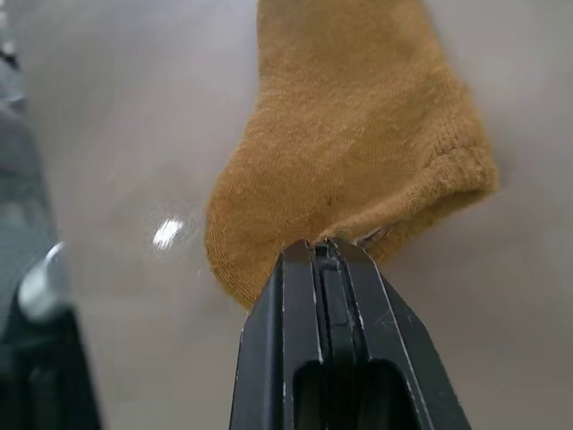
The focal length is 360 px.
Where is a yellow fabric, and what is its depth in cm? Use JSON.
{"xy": [364, 141], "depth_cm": 11.5}
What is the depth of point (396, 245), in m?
0.10
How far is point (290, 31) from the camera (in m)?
0.15
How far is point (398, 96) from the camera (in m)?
0.12
